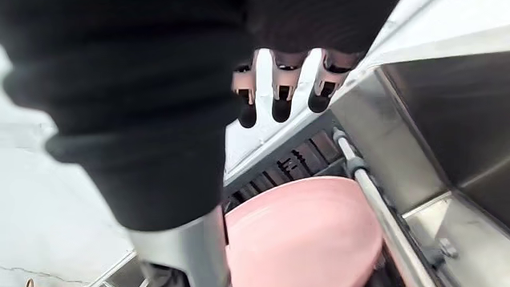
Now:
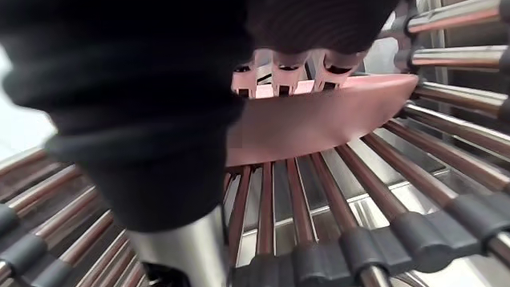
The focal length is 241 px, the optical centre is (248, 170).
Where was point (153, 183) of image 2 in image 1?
on the gripper
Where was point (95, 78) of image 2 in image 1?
on the gripper
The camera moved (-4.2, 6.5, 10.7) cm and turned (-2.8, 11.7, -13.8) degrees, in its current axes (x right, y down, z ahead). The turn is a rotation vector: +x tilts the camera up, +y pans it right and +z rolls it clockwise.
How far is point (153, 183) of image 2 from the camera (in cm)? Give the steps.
Match in image 1: it moves with the camera, so can't triangulate
Depth: about 5.0 cm
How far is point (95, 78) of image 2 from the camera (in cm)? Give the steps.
Match in image 1: it moves with the camera, so can't triangulate
Depth: about 4.0 cm
